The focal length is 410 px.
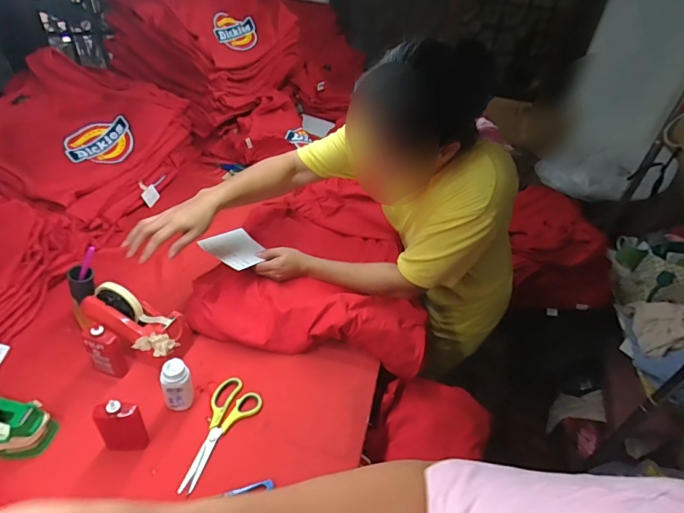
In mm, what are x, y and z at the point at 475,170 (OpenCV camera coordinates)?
(233, -150, 713)

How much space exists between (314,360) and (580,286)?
1.01m

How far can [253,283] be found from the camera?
862 millimetres

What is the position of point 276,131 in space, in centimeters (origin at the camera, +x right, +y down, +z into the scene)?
(-20.6, -39.2, 128.8)

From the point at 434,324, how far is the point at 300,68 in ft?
3.70

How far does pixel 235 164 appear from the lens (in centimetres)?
130.7

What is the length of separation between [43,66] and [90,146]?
25.3 cm

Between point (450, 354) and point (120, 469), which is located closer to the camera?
point (120, 469)

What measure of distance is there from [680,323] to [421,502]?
1207mm

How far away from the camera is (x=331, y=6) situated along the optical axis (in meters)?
1.88

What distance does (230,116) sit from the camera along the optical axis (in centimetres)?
125.3

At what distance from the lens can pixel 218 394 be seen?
709 mm

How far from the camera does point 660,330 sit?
1.18 m

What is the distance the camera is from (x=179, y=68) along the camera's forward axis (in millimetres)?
1173

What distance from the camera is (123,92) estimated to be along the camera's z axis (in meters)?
1.15

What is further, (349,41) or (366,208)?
(349,41)

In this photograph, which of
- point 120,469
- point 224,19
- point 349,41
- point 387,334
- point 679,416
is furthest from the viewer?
point 349,41

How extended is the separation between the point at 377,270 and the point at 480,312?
306 mm

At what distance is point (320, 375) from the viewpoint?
30.50 inches

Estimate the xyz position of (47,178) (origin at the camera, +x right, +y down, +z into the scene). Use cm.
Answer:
(-62.6, -16.7, 86.9)

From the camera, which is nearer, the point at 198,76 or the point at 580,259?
the point at 198,76

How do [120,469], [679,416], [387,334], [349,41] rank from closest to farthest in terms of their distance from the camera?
1. [120,469]
2. [387,334]
3. [679,416]
4. [349,41]

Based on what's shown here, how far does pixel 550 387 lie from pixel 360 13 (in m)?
1.83
